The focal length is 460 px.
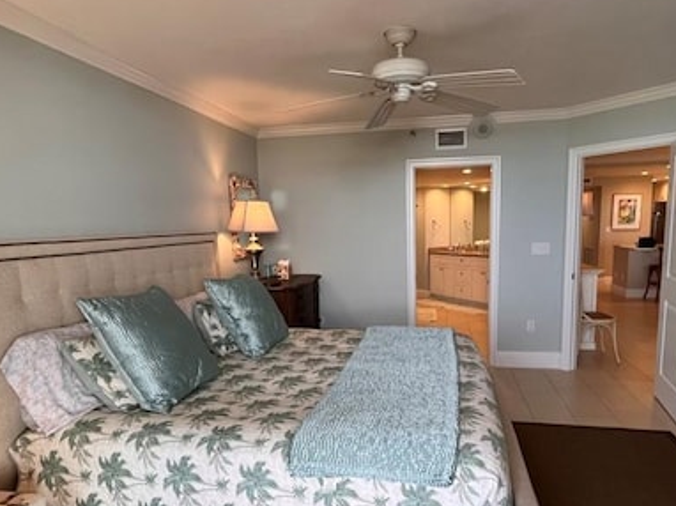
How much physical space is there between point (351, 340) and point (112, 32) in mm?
2139

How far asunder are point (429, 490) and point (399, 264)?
328 centimetres

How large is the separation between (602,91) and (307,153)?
2655 mm

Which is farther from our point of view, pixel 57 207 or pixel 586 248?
pixel 586 248

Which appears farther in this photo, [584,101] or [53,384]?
[584,101]

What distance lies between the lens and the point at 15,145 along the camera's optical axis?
7.24 feet

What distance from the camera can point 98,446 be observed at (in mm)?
1721

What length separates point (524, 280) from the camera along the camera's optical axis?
442 cm

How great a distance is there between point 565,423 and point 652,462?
611 mm

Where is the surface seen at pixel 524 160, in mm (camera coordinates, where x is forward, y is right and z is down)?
(4359, 1791, -861)

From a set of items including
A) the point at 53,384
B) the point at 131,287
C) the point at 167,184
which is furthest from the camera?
the point at 167,184

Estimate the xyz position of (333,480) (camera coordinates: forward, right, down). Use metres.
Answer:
(1.52, -0.01, 0.78)

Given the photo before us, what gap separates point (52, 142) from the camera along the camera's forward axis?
7.88 ft

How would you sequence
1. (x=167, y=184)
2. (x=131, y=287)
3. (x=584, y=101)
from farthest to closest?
(x=584, y=101)
(x=167, y=184)
(x=131, y=287)

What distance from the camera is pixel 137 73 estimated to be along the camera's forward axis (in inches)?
118

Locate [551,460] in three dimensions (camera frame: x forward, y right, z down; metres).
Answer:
(2.65, 1.31, 1.28)

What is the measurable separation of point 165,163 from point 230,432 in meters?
2.21

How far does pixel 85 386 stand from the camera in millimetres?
1930

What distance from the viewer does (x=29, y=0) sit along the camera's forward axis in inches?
83.4

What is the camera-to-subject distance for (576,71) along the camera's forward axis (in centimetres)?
313

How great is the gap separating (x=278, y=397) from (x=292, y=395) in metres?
0.07

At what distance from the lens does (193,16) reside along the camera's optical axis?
7.45ft

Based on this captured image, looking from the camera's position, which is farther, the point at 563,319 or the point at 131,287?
the point at 563,319
